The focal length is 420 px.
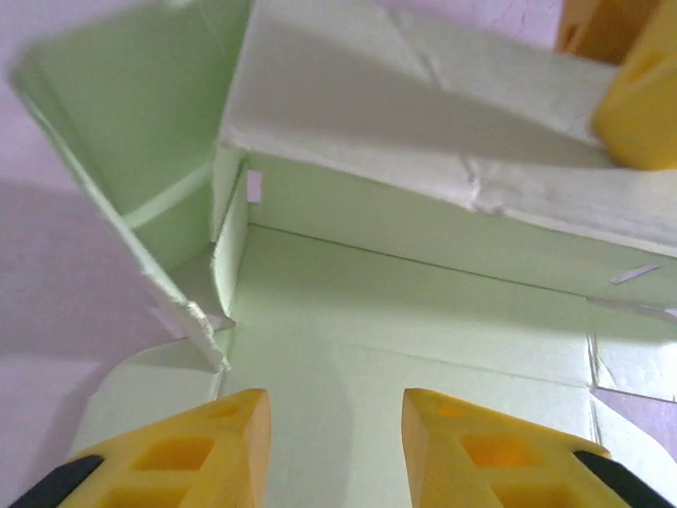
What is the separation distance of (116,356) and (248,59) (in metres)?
0.108

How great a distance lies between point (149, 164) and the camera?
99 millimetres

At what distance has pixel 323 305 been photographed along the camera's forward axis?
6.07 inches

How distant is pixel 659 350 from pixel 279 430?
0.537 ft

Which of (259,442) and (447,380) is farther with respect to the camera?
(447,380)

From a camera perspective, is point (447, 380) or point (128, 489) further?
point (447, 380)

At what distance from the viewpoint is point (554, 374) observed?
0.161 meters

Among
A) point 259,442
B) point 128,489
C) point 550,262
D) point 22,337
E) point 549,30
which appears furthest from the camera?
point 549,30

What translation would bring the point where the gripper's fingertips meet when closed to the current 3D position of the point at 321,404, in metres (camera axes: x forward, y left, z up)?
(0.046, 0.005, -0.015)

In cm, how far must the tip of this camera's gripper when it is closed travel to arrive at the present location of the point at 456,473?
3.8

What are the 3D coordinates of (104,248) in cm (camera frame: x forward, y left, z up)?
(14.7, 8.1, 0.3)

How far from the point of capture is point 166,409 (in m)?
0.129

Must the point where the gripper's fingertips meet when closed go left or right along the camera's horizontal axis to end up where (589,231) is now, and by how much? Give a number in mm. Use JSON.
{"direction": "right", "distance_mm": 45}

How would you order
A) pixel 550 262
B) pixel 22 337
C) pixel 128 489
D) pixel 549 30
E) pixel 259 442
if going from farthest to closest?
1. pixel 549 30
2. pixel 550 262
3. pixel 22 337
4. pixel 259 442
5. pixel 128 489

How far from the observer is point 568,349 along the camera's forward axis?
6.58 inches

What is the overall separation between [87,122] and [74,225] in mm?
84

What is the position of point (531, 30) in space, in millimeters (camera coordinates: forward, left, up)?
(257, -124, 141)

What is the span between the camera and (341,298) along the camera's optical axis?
6.17 inches

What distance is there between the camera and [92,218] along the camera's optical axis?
150mm

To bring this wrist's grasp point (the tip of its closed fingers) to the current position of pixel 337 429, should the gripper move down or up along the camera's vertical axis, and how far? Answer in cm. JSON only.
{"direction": "down", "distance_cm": 2.2}

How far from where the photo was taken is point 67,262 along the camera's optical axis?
142 mm

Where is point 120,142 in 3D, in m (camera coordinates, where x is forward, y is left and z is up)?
(0.088, 0.045, 0.024)

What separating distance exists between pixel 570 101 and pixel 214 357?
0.385 feet

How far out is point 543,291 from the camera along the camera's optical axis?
0.176m

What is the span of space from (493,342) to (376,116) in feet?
0.402

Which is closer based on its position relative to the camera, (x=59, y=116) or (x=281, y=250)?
(x=59, y=116)

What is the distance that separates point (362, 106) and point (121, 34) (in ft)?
0.145
